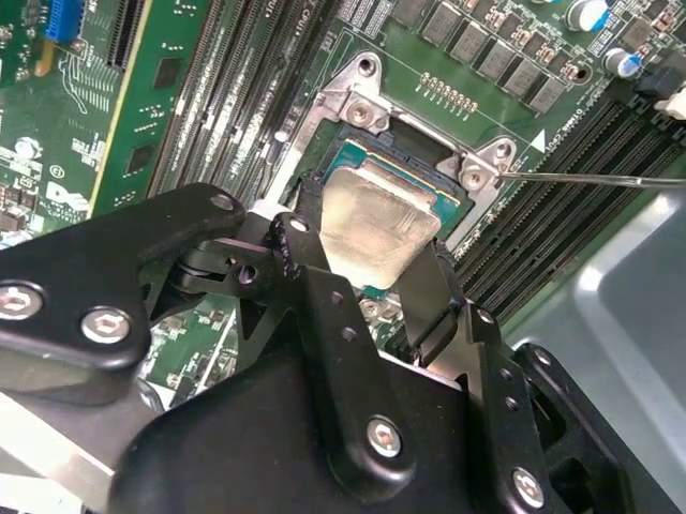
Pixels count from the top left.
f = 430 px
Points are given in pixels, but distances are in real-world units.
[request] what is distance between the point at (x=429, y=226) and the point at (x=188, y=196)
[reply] 8.0 centimeters.
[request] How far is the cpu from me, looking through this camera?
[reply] 14.4 centimeters.
